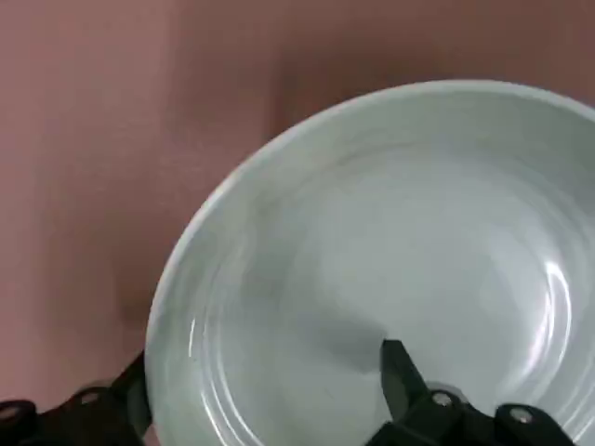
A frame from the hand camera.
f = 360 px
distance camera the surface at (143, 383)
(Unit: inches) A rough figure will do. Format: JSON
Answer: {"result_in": 5}
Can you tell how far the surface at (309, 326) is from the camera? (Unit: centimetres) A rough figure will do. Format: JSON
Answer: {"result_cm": 15}
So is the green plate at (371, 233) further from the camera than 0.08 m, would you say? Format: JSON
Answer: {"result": true}
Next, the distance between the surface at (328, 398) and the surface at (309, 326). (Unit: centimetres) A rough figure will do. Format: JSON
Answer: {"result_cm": 3}
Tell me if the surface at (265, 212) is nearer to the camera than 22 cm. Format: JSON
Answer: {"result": true}
